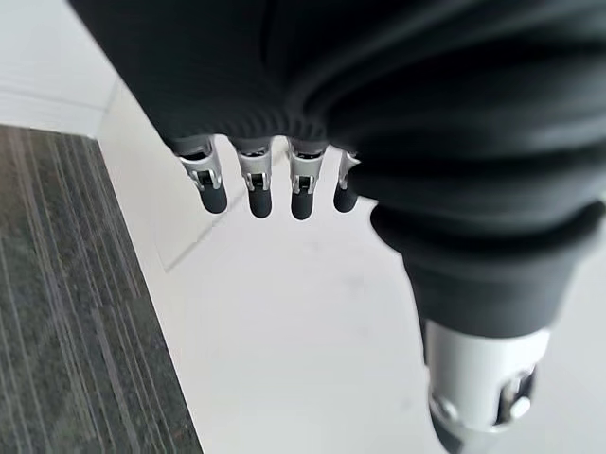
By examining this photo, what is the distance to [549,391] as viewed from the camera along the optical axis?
236 mm

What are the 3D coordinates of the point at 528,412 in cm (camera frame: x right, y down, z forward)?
(18.5, 14.3, 24.8)

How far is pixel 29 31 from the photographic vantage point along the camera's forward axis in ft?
1.62

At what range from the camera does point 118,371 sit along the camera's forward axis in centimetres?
50.5

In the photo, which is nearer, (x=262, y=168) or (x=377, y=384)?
(x=262, y=168)

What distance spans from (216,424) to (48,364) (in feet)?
1.03

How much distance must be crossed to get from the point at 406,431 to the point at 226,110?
37.3 centimetres

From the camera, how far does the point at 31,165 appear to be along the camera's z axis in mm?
577

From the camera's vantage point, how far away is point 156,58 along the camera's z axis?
60mm

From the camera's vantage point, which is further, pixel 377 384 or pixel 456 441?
pixel 377 384

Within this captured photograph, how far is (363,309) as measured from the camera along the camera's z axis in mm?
338

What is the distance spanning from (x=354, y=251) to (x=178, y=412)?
45.9 cm

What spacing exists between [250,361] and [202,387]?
0.20 meters

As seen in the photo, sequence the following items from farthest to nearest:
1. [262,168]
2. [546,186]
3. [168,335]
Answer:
[168,335] > [262,168] > [546,186]

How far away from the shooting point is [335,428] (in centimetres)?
39.5

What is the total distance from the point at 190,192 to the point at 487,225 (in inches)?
21.63

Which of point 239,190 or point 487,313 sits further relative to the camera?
point 239,190

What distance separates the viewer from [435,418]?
0.283 feet

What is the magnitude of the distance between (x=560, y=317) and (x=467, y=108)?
256mm

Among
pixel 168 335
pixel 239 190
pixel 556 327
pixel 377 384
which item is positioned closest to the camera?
pixel 556 327

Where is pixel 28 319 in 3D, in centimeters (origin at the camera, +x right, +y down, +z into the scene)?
(-43.9, 11.8, 45.9)

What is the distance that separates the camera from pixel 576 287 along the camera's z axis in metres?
0.21

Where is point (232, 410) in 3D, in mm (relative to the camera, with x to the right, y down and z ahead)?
(-144, 313, 555)
